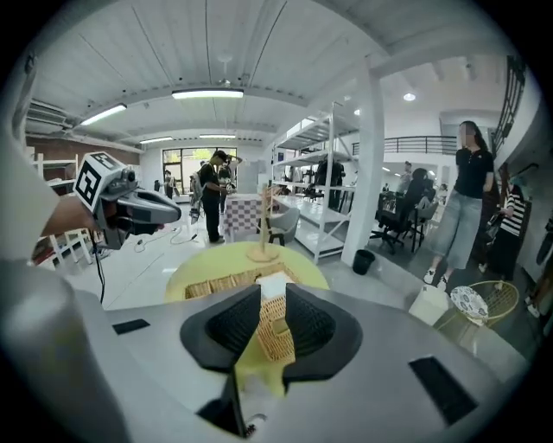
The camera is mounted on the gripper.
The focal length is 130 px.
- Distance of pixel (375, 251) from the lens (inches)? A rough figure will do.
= 57
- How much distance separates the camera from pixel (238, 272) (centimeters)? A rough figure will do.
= 50
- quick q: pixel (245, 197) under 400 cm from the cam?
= yep
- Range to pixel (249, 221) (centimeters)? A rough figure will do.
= 198
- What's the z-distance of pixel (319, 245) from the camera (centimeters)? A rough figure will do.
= 160
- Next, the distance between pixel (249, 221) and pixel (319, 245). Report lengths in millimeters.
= 1073
